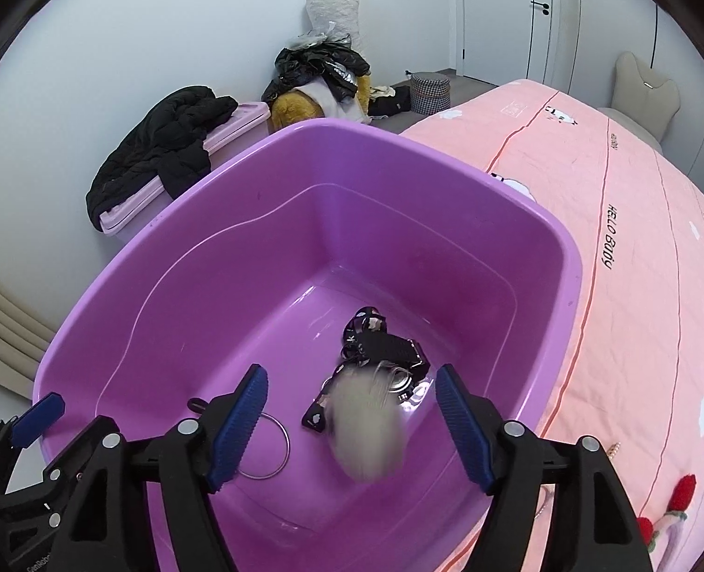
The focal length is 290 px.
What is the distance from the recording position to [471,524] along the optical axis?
0.073 metres

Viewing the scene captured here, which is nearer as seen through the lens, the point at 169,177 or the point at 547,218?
the point at 547,218

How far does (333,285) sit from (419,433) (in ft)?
0.641

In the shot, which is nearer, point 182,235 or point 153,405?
point 182,235

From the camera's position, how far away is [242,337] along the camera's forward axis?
0.302 meters

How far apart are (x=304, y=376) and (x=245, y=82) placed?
1.458 meters

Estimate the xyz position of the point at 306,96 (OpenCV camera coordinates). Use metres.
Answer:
(-0.213, -0.898, 1.125)

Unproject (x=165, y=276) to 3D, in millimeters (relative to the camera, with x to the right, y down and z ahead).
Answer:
(-147, -10, 192)

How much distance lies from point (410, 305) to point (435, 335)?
4.5 cm

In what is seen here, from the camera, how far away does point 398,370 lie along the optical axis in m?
0.252

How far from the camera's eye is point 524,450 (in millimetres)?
59

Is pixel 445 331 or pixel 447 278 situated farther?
pixel 445 331

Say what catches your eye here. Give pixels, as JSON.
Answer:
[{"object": "blurred pale pom-pom charm", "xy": [369, 432]}, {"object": "bed", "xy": [630, 265]}]

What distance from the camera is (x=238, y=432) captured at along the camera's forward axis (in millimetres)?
80

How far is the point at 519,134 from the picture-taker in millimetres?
525

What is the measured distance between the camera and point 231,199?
0.211 m

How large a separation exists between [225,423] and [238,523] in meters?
0.247

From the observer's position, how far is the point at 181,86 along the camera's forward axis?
34.72 inches
